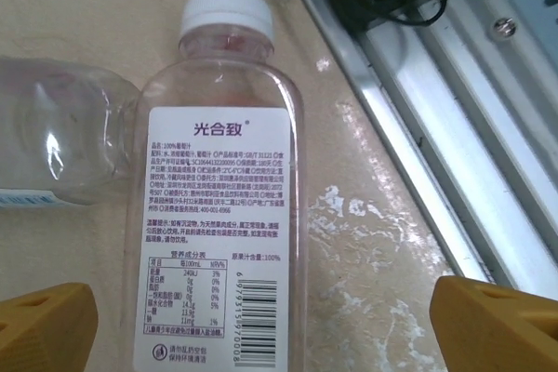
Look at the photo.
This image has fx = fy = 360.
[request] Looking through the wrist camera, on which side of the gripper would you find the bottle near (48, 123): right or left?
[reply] left
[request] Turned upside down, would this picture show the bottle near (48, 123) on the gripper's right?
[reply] yes
